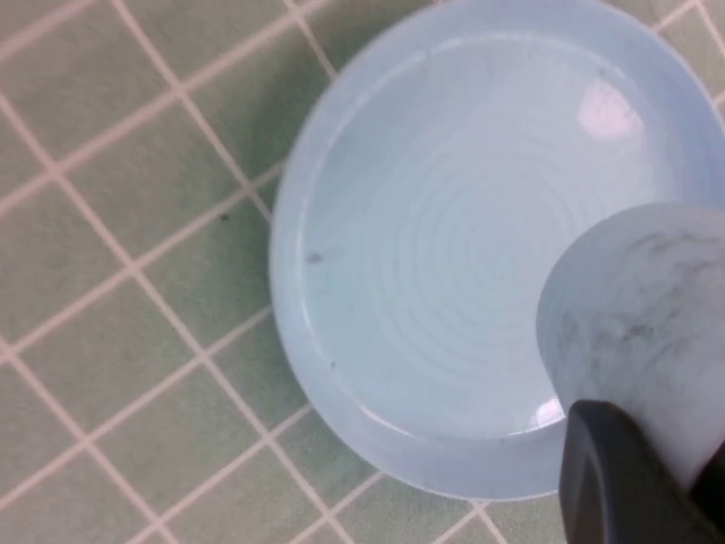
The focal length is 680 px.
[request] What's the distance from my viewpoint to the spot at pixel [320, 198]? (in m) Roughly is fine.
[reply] Roughly 0.22 m.
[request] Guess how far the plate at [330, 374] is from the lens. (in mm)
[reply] The plate at [330, 374] sits about 229 mm away.
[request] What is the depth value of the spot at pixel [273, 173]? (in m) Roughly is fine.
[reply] Close to 0.22 m.
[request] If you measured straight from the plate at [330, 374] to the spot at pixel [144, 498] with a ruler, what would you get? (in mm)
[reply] Somewhere around 71 mm.
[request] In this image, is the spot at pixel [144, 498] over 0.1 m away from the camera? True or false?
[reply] true
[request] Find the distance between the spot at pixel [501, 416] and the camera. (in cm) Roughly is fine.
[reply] Close to 25 cm.
